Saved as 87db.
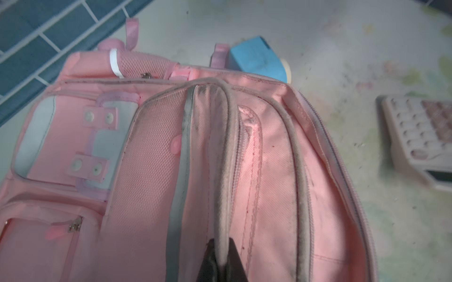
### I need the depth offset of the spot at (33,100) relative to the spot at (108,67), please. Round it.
4 inches

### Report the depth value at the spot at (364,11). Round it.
12 inches

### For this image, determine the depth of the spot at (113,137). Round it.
8 inches

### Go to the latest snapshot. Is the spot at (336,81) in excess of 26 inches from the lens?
nope

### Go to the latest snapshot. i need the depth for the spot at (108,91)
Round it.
9 inches

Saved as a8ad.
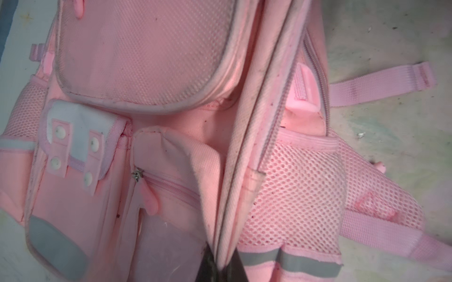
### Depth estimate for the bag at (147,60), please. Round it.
4 inches

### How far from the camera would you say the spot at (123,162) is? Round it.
5 inches

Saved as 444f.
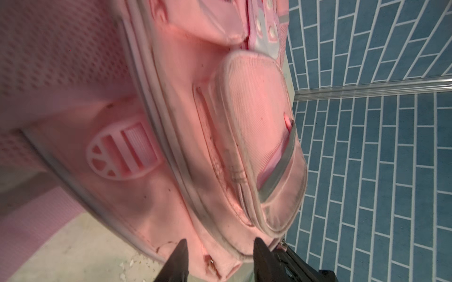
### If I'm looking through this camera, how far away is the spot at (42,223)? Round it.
4 inches

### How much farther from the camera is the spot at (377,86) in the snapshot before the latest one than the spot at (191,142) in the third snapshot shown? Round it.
3 inches

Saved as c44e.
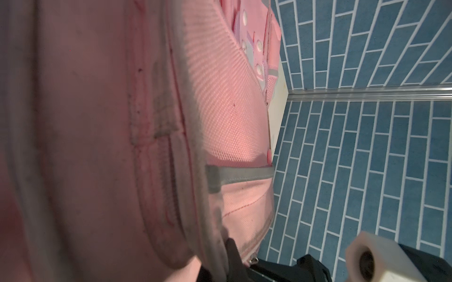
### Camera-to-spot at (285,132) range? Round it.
28 inches

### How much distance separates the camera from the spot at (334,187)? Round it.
22 inches

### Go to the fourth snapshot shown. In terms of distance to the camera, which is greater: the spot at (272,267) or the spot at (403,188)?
the spot at (403,188)

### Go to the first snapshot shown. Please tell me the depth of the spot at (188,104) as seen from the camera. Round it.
6 inches

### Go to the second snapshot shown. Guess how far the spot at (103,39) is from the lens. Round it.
5 inches

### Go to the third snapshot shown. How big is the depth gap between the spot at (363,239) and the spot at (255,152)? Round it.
15 inches

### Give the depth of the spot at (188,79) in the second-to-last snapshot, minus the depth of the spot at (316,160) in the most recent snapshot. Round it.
-20 inches

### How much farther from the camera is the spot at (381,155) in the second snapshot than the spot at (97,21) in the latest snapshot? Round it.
4 inches

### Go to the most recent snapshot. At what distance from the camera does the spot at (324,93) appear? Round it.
26 inches

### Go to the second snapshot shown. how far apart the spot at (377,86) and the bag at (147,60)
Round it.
9 inches

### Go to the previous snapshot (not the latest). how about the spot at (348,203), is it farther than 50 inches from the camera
nope

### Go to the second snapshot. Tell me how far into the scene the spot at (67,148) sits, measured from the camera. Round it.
6 inches

